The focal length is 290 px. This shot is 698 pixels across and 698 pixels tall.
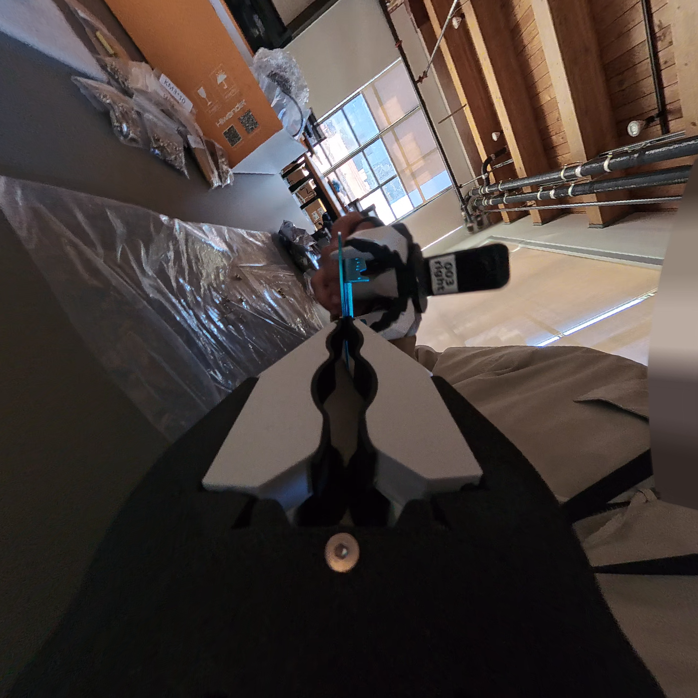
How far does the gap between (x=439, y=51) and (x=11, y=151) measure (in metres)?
6.804

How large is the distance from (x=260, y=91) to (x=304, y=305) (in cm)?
23.2

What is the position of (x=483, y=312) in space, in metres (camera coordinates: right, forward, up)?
(1.562, 3.397, 0.428)

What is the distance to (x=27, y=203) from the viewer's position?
0.357 feet

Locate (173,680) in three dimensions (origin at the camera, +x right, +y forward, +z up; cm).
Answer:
(-2.2, 3.7, -4.2)

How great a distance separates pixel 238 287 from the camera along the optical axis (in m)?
0.246

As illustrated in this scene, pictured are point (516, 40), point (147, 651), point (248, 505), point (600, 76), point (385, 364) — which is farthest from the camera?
point (516, 40)

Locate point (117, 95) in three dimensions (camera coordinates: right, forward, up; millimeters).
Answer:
(-163, 206, 179)

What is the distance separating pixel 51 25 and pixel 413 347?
422 millimetres

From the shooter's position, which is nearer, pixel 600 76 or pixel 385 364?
pixel 385 364

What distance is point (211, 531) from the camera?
5.6cm

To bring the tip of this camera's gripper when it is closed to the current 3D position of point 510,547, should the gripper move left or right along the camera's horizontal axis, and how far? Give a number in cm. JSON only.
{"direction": "right", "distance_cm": 3.0}

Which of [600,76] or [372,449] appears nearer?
[372,449]

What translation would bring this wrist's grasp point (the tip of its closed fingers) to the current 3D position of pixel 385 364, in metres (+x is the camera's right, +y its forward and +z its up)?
(0.013, -0.051, -0.020)

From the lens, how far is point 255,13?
158.6 centimetres

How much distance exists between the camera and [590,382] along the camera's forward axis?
325mm

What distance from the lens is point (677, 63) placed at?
1975mm

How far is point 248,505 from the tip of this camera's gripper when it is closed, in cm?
10.5

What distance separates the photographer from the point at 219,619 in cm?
4.2

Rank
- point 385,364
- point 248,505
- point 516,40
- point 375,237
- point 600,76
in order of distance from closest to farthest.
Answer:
point 248,505 < point 385,364 < point 375,237 < point 600,76 < point 516,40

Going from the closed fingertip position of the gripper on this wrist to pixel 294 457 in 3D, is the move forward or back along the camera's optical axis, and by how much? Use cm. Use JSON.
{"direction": "back", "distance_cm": 8.3}

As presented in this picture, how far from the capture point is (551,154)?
155.73 inches

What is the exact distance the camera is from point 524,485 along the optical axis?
0.211 feet

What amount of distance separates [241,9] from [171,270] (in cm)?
232.3

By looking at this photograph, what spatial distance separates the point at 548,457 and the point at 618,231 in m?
4.091

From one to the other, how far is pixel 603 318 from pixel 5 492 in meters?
3.064

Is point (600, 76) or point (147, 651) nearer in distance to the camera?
point (147, 651)
